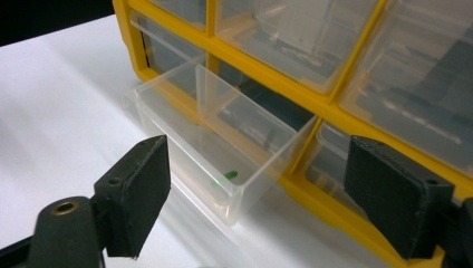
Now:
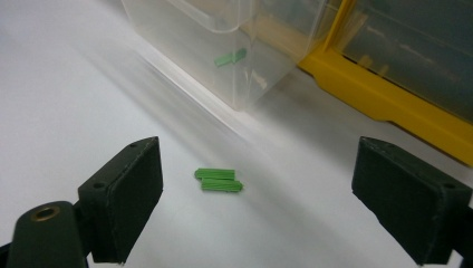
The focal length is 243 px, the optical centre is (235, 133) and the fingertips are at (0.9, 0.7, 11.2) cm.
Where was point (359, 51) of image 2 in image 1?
[316, 177]
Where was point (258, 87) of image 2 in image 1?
[249, 201]
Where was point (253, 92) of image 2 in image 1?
[245, 205]
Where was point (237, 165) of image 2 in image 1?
[225, 264]
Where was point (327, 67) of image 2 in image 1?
[294, 187]
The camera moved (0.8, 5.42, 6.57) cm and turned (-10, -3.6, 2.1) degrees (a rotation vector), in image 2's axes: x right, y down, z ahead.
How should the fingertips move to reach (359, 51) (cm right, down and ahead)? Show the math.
Same point in image 1: (316, 177)
Lens distortion: small
Corrected for the turn = (316, 177) rotated by (10, 3.6, -2.1) degrees = (333, 131)
Disparity in y = 131 - 51 = 80 px
Pixels from centre = 131 - 133 = -2 px
Depth = (focal length * move down - pixels from centre * move ahead) / disparity = (243 * 5.42 - (-2) * 6.57) / 80 = (1317.06 - (-13.14)) / 80 = 1330.2 / 80 = 16.6 cm
Right of the camera = (x - centre x) * depth / focal length = (359 - 235) * 16.6 / 243 = 8.5 cm
Down from the camera = (y - centre y) * depth / focal length = (51 - 133) * 16.6 / 243 = -5.6 cm
From the fingertips = (right, down, depth) - fingertips = (8.5, -5.6, 16.6) - (0.9, 0.7, 11.2) = (7.6, -6.3, 5.4) cm
Between the fingers? no
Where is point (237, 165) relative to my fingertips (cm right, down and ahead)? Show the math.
Same point in image 1: (225, 264)
Lens distortion: small
Corrected for the turn = (225, 264) rotated by (10, 3.6, -2.1) degrees = (244, 213)
Disparity in y = 213 - 165 = 48 px
Pixels from centre = 213 - 133 = 80 px
Depth = (focal length * move down - pixels from centre * move ahead) / disparity = (243 * 5.42 - 80 * 6.57) / 48 = (1317.06 - 525.6) / 48 = 791.46 / 48 = 16.5 cm
Right of the camera = (x - centre x) * depth / focal length = (237 - 235) * 16.5 / 243 = 0.1 cm
Down from the camera = (y - centre y) * depth / focal length = (165 - 133) * 16.5 / 243 = 2.2 cm
From the fingertips = (right, down, depth) - fingertips = (0.1, 2.2, 16.5) - (0.9, 0.7, 11.2) = (-0.8, 1.5, 5.3) cm
Between the fingers? no
